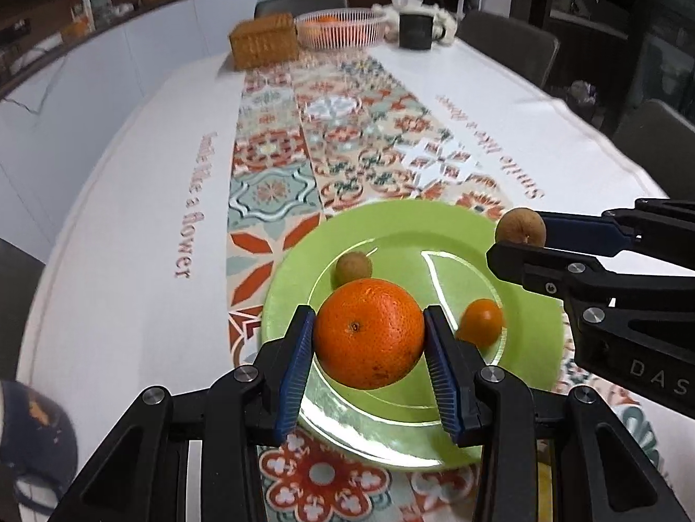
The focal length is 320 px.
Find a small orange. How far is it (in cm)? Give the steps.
Pixel: (370, 324)
Edge pixels: (313, 333), (424, 333)
Apparent span = 424 - 313 = 111 px
Physical span ≈ 3.6 cm
Depth = focal length * physical span / apparent span = 320 * 3.6 / 111 = 10.4 cm
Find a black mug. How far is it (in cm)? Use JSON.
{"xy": [414, 26], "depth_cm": 65.6}
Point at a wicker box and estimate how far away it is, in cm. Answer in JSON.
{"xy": [266, 40], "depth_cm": 60.8}
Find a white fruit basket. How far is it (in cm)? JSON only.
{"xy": [333, 29], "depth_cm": 67.2}
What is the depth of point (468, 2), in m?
1.554
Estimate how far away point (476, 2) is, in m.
1.557
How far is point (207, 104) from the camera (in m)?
0.523
